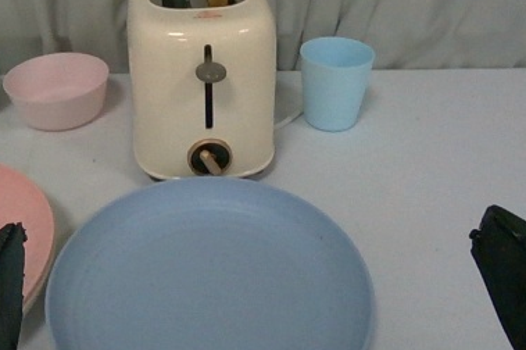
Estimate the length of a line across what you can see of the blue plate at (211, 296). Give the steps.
Physical size ≈ 22.1 cm
Edge pixels: (46, 303), (374, 303)
Size in pixels = 374 - 46 = 328 px
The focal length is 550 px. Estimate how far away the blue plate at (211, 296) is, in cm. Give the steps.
Distance = focal length × physical size / size in pixels = 550 × 22.1 / 328 = 37.1 cm
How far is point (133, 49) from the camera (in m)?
0.473
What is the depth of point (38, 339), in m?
0.377
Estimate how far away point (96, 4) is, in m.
0.643
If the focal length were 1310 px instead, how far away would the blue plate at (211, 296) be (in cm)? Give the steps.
Distance = focal length × physical size / size in pixels = 1310 × 22.1 / 328 = 88.3 cm
